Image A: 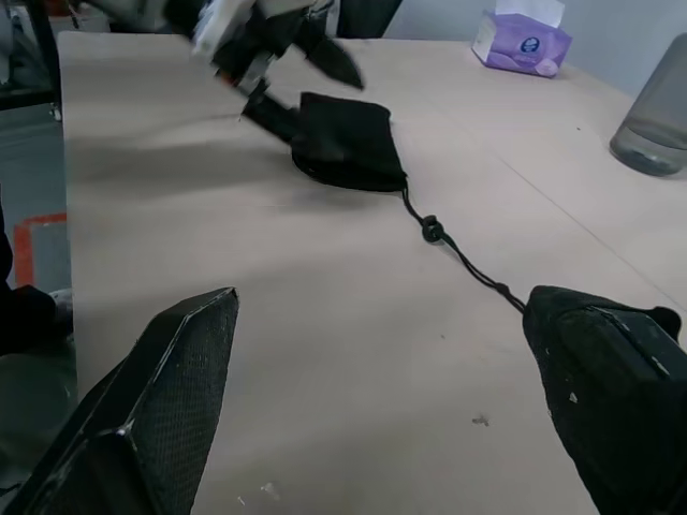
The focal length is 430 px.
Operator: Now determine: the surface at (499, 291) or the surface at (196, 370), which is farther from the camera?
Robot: Farther: the surface at (499, 291)
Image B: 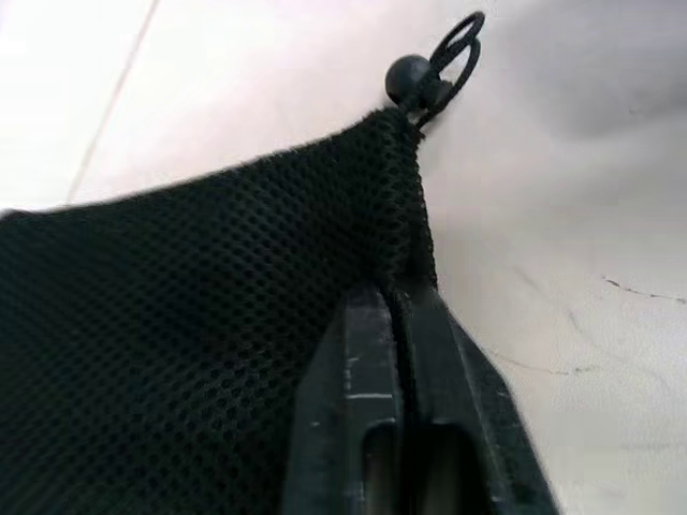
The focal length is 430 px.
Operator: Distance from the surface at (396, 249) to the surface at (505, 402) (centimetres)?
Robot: Roughly 3.5 centimetres in a straight line.
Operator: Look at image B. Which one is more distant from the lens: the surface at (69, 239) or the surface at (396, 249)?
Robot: It's the surface at (69, 239).
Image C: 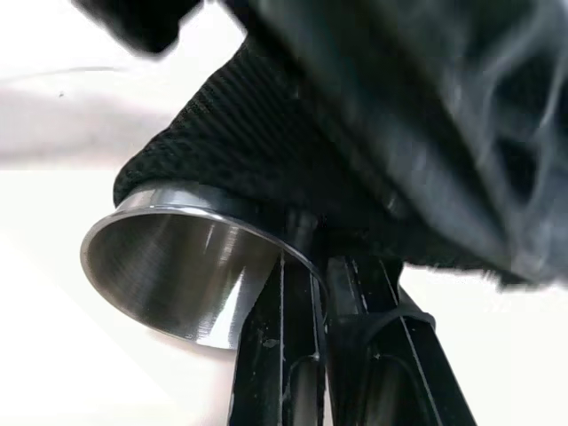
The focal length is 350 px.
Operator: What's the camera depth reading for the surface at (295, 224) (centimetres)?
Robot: I'd say 7.0 centimetres.
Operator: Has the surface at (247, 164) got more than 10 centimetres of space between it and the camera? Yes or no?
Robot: No.
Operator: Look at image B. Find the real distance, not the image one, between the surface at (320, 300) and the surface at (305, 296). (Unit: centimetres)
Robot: About 0.4 centimetres, straight-line.
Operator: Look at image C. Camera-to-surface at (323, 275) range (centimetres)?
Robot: 6.9 centimetres from the camera.
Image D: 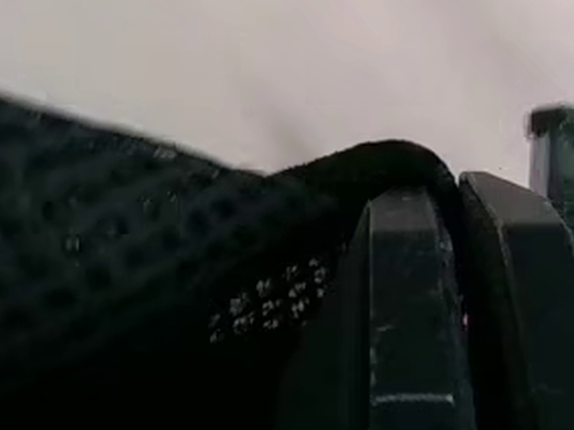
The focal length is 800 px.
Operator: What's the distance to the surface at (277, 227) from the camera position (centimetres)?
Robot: 9.8 centimetres.
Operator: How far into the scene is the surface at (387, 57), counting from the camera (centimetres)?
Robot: I'd say 26.0 centimetres.
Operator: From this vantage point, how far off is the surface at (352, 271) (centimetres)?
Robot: Approximately 7.4 centimetres.
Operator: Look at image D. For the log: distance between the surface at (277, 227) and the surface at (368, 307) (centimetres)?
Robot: I get 3.3 centimetres.
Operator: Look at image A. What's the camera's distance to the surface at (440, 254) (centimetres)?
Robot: The camera is 30.8 centimetres from the surface at (440, 254).
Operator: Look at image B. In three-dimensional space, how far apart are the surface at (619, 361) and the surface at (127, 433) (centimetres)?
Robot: Best guess: 11.2 centimetres.
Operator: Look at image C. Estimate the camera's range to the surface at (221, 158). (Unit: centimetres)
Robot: Maybe 7.1 centimetres.
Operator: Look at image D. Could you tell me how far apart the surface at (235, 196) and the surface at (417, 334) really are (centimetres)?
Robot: They're about 4.2 centimetres apart.
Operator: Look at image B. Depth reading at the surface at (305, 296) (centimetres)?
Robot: Approximately 9.5 centimetres.
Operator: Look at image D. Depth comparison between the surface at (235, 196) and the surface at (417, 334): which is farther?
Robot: The surface at (235, 196), by depth.
